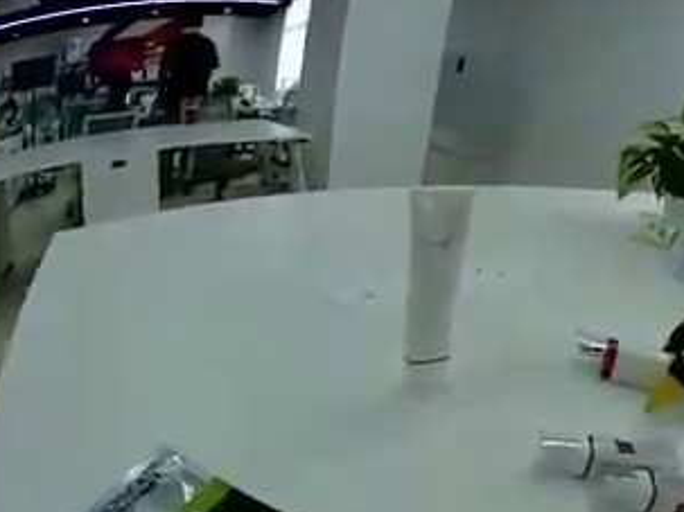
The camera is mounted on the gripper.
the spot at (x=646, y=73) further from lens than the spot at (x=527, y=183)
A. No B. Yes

A.

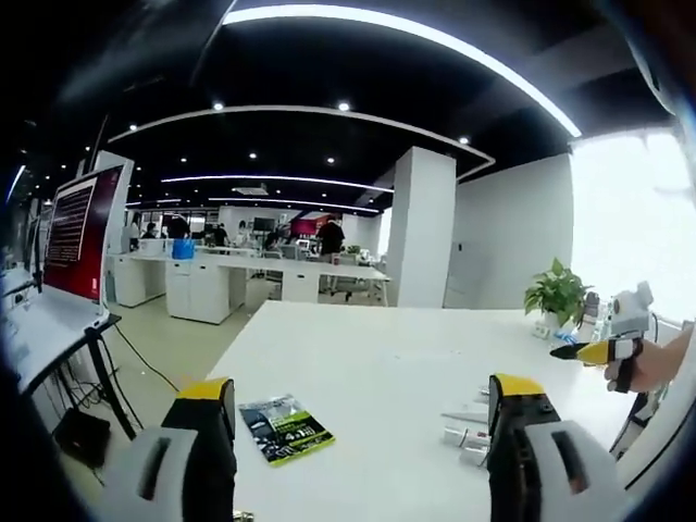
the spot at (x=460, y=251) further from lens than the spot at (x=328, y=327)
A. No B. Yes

B.

